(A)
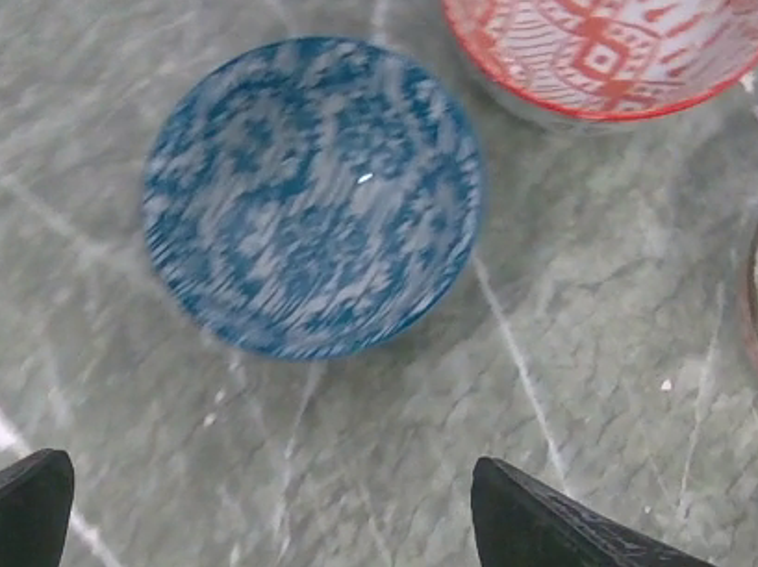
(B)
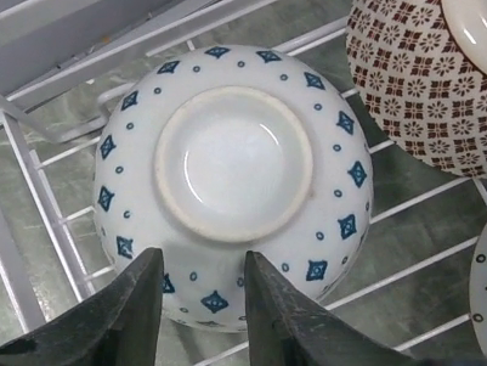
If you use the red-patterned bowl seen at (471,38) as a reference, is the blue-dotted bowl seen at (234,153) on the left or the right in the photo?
left

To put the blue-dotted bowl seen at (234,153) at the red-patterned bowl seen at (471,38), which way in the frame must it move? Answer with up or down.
up

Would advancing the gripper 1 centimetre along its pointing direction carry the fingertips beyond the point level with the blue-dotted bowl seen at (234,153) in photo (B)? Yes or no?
no

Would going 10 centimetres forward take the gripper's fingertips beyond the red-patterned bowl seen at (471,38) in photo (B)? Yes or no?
yes

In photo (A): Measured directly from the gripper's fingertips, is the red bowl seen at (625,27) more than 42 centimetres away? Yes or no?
no

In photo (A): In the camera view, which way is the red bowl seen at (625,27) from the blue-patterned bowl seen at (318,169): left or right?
right

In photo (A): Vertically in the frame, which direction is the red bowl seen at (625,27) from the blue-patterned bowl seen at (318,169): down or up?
up

